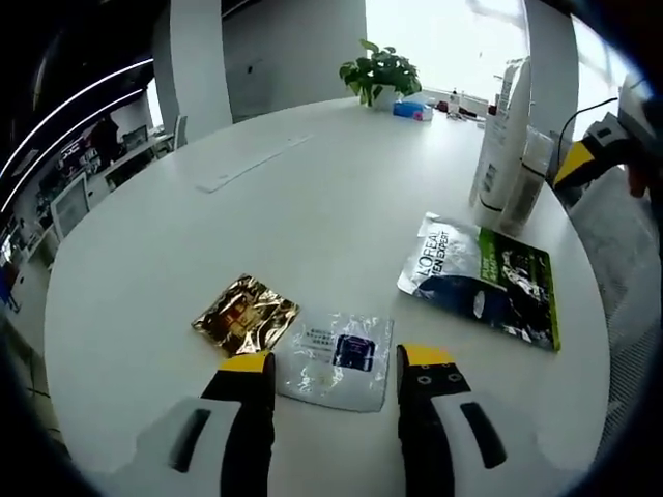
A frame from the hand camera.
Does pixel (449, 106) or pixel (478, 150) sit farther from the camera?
pixel (449, 106)
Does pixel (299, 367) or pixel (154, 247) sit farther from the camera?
pixel (154, 247)
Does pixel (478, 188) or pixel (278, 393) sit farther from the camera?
pixel (478, 188)
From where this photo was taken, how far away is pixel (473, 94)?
1.474 m
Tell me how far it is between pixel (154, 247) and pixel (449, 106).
1.360 m
